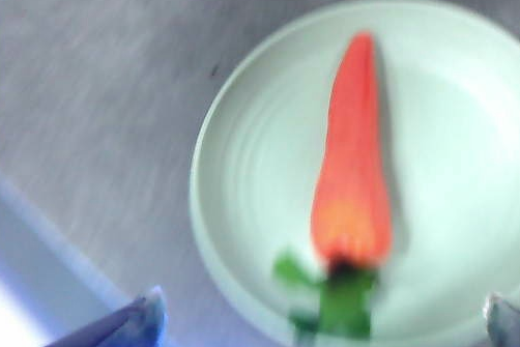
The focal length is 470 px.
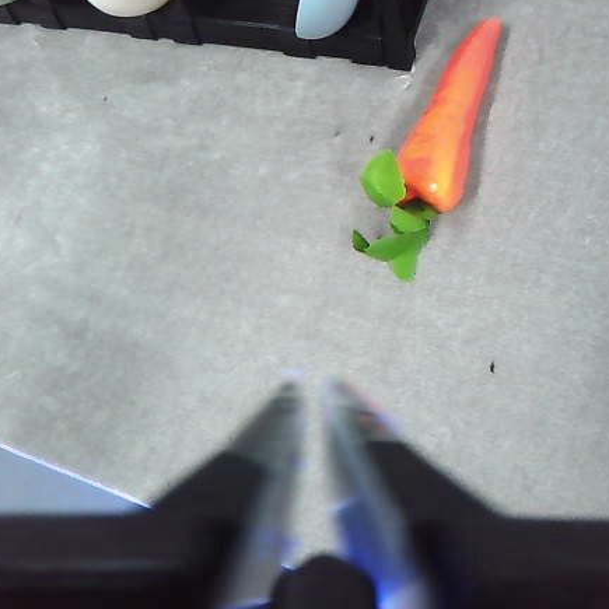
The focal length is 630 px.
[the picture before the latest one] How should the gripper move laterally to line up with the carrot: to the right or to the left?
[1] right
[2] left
1
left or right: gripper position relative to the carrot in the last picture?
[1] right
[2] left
2
